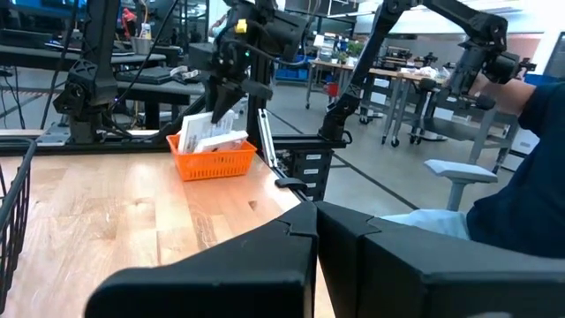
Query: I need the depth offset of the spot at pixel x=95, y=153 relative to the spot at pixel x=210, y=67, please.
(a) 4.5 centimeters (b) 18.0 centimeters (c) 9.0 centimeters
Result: c
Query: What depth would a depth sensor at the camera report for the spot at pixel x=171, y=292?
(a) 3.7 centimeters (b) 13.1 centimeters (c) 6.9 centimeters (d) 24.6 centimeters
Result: a
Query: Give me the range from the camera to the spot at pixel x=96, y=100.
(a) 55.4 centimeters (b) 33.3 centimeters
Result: a
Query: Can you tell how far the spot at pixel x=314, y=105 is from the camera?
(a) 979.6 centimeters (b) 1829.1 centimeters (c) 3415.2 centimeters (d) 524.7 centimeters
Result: d
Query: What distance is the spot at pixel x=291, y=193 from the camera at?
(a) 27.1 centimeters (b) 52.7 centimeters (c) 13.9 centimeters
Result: b
